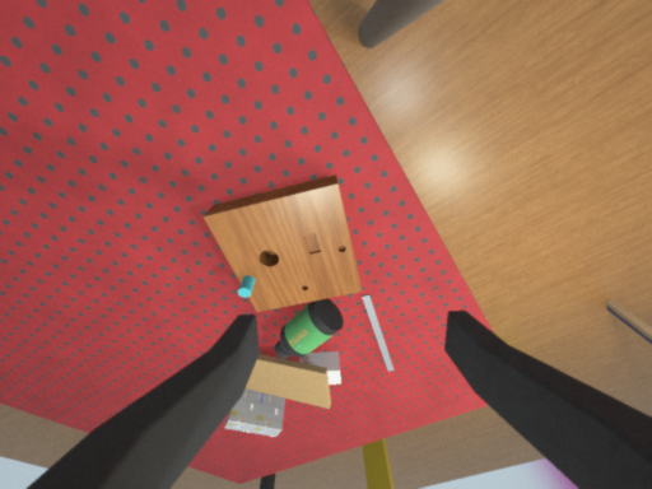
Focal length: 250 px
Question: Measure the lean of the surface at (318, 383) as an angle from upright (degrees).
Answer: ~75 degrees

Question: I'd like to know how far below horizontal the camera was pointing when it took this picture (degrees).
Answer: ~58 degrees

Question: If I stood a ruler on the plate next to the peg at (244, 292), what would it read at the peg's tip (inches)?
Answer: ~1in

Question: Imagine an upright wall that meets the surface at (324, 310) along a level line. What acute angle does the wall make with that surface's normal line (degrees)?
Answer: ~89 degrees

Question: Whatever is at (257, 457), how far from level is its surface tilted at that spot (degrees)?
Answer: ~0 degrees

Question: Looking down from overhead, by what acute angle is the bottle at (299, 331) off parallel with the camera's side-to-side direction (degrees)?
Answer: ~48 degrees

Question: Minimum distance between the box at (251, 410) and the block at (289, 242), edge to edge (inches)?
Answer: ~10in

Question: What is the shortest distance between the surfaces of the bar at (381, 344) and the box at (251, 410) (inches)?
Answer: ~9in

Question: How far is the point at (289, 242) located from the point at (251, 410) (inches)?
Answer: ~16in

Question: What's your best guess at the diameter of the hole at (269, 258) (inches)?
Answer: ~1in

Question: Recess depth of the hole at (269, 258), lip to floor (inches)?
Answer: ~1in

